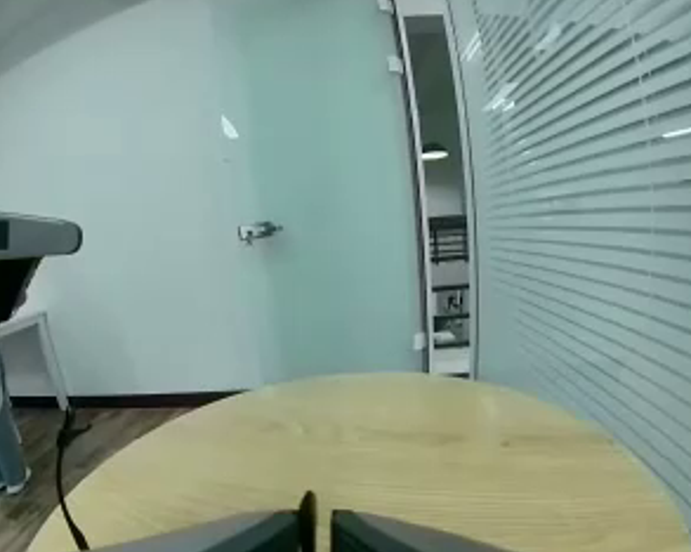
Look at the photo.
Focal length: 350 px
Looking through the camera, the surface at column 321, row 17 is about 167 centimeters away.
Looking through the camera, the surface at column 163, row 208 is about 184 centimeters away.
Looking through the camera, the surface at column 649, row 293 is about 35 centimeters away.
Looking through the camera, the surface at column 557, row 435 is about 34 centimeters away.
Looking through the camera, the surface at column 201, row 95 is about 175 centimeters away.
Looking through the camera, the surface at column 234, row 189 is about 181 centimeters away.
